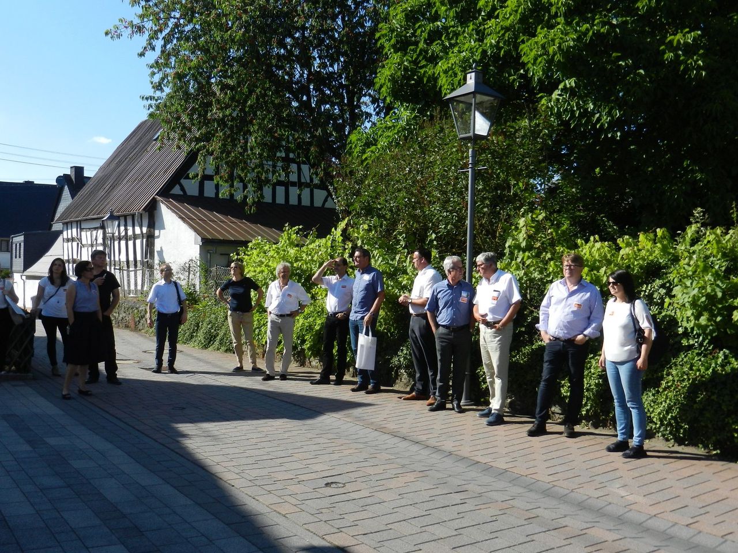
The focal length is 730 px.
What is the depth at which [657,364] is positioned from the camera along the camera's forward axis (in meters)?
7.02

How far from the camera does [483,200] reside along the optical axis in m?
12.0

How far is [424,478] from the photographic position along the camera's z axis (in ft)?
19.6

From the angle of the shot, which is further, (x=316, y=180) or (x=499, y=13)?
(x=316, y=180)

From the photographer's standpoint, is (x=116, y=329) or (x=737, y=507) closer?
(x=737, y=507)

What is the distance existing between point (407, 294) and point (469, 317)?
1.22 metres

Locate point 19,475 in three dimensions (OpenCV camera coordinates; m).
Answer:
(-2.75, 1.56, 5.73)

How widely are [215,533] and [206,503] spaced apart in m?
0.66

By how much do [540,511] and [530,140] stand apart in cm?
886

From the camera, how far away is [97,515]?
487 cm

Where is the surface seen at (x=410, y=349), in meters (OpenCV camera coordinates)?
(0.55, 0.99, 9.78)

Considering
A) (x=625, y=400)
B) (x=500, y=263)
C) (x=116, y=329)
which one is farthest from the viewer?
(x=116, y=329)

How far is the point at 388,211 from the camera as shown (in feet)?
41.6

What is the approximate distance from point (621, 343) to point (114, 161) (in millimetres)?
35556

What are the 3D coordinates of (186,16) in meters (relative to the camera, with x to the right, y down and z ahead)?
(-5.58, -7.96, 22.31)

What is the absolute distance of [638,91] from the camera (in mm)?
12039

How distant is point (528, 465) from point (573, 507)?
988 millimetres

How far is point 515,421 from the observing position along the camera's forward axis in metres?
8.00

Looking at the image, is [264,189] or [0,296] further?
[264,189]

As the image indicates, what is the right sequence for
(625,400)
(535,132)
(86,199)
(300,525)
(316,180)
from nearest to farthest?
(300,525)
(625,400)
(535,132)
(316,180)
(86,199)

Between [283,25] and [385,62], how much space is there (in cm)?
590

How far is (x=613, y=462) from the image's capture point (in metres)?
6.36

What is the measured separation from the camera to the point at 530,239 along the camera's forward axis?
9.26m
